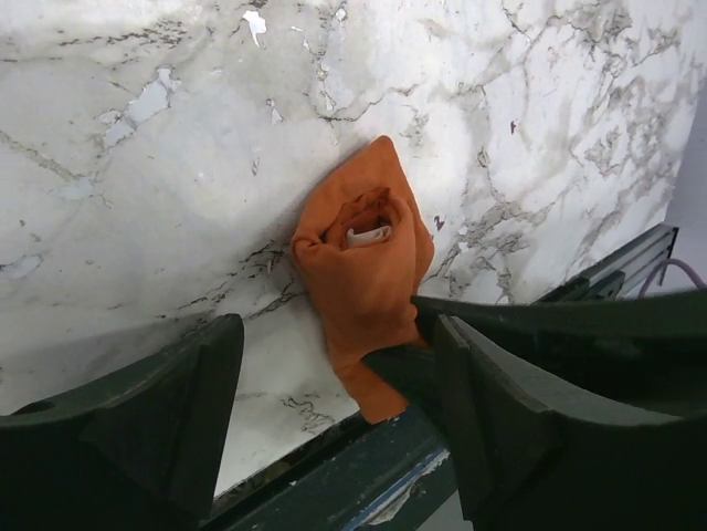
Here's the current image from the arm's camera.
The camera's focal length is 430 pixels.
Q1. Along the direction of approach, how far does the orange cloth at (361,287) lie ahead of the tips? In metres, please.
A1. 0.010 metres.

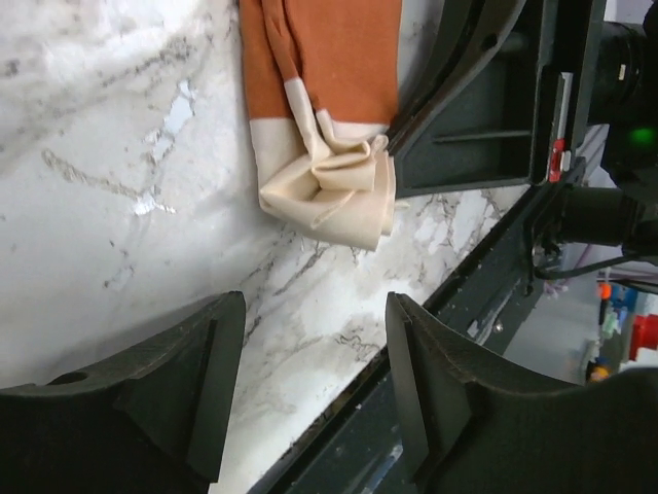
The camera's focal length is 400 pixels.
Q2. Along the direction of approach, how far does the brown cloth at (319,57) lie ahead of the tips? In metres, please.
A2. 0.076 metres.

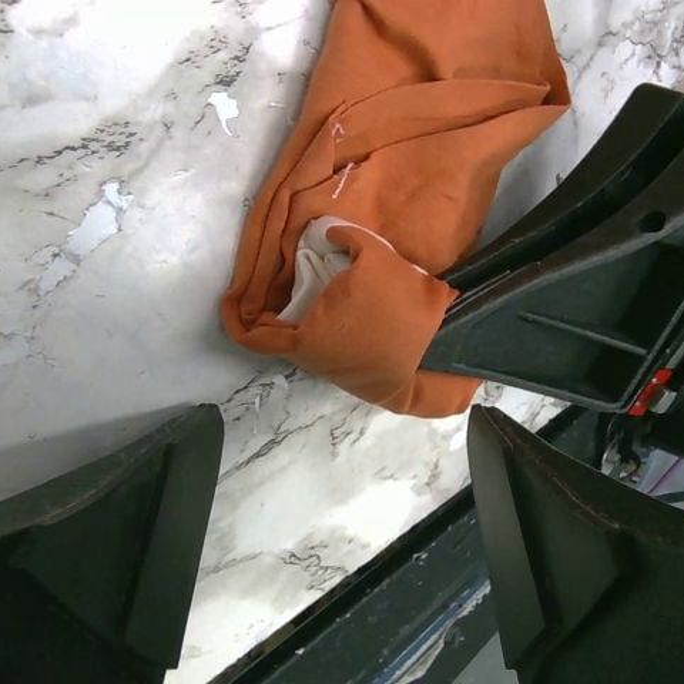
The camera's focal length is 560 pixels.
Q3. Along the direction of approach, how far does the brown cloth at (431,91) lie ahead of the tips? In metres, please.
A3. 0.074 metres.

